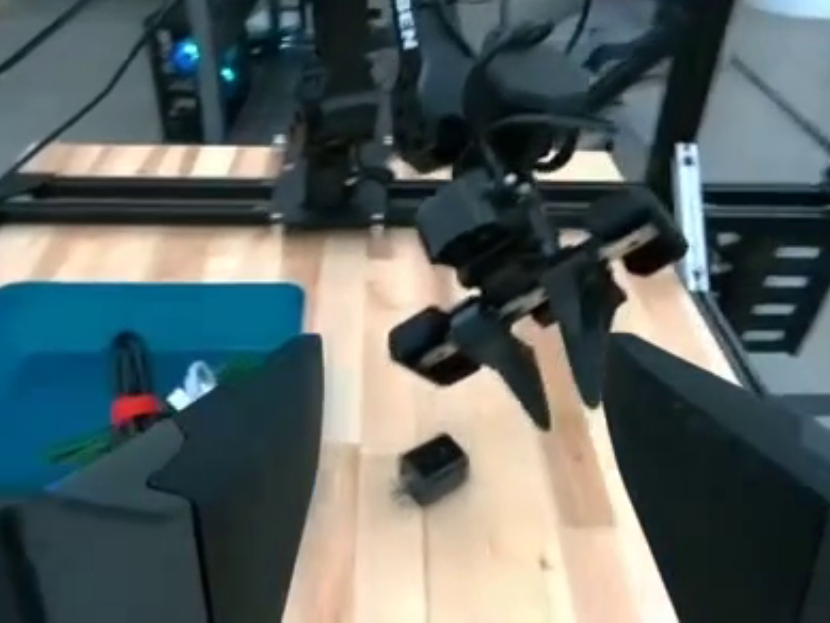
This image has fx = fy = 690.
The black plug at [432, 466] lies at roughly 47 cm from the camera.
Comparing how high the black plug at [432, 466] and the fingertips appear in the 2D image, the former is lower.
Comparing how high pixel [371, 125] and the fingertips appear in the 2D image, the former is higher.
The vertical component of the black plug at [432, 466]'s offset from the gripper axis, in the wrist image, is 25 cm down.
